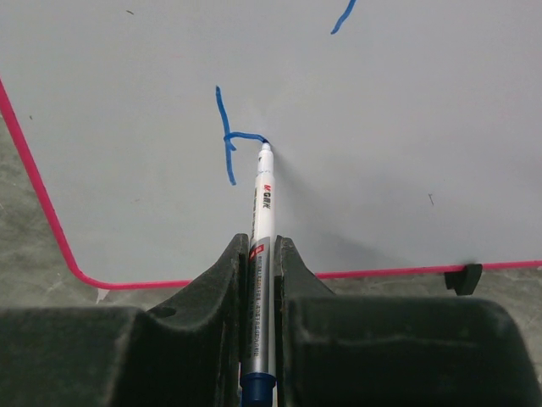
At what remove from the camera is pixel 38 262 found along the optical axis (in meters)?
0.27

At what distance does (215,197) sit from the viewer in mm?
221

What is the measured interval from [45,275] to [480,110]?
30.6cm

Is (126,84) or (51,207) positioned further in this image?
(51,207)

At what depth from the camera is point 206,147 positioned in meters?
0.20

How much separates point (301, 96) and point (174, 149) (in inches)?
2.91

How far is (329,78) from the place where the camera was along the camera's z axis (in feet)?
0.60

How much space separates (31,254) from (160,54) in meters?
0.19

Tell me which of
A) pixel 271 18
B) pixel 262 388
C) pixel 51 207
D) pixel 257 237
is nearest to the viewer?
pixel 262 388

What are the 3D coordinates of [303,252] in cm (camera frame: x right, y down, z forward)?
(2.2, 3.3, 25.2)

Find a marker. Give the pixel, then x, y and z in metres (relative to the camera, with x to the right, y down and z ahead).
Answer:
(262, 203), at (-0.003, 0.000, 0.157)

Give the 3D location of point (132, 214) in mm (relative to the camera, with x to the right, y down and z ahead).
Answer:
(-83, 6, 222)

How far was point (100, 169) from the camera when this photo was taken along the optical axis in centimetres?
20.3

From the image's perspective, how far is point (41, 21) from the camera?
0.525 ft

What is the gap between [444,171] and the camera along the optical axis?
8.76 inches

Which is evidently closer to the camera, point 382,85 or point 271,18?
point 271,18

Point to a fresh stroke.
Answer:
(230, 144)

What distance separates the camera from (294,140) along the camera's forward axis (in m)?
0.20

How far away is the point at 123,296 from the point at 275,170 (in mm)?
152
